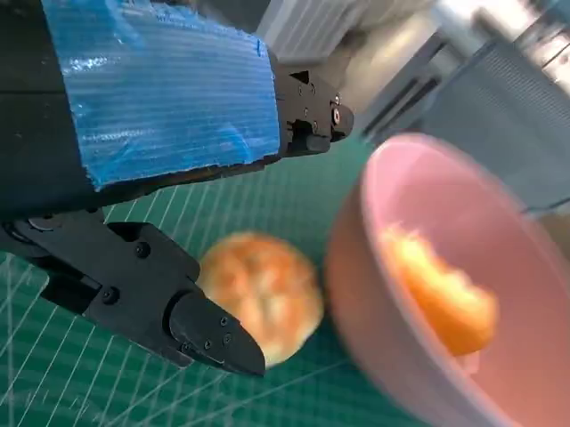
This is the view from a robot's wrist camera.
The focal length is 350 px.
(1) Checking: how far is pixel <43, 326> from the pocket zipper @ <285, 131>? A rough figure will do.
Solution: no pocket zipper visible
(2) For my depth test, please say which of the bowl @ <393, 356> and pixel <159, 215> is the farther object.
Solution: pixel <159, 215>
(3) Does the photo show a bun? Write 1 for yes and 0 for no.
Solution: 1
